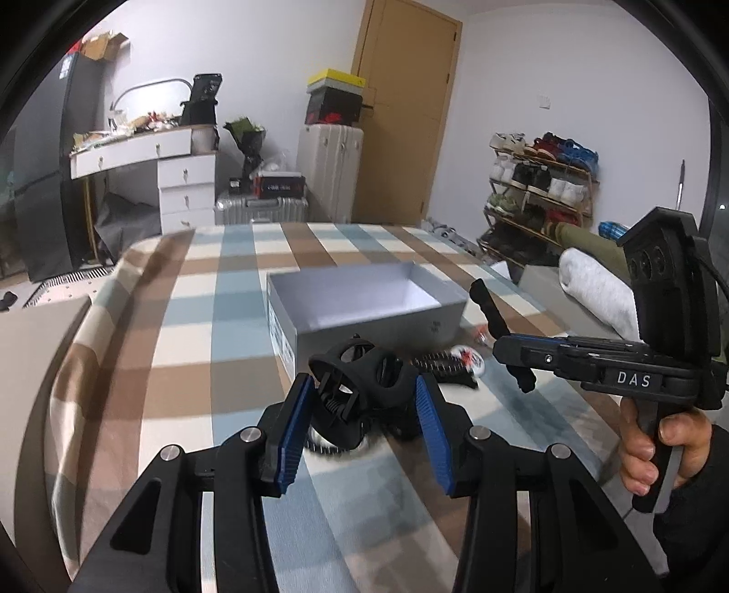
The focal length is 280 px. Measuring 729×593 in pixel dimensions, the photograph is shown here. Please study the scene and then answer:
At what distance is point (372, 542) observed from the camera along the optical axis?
0.427 ft

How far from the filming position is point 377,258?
0.51m

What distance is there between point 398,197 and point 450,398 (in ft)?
7.46

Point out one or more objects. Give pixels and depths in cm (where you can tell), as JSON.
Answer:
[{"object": "pale grey box", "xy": [365, 319]}, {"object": "bed cover", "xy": [182, 319], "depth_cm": 27.3}]

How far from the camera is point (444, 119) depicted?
1.98 m

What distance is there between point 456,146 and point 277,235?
2.12 m

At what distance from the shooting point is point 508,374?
0.944ft

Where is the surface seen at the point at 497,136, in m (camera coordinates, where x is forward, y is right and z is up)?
(1.341, 0.816, 1.077)

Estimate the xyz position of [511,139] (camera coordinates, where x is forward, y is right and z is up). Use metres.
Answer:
(1.248, 0.857, 1.006)

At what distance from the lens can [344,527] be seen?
0.448 feet

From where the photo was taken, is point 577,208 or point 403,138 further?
point 403,138

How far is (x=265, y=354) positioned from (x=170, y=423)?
11.6 centimetres

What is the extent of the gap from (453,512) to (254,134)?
6.080ft

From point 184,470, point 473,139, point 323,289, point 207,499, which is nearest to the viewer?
point 184,470

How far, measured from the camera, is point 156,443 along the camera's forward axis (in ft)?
0.49

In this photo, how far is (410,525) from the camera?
14.2cm

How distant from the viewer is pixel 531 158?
3.902 ft

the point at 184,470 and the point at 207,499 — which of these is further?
the point at 207,499
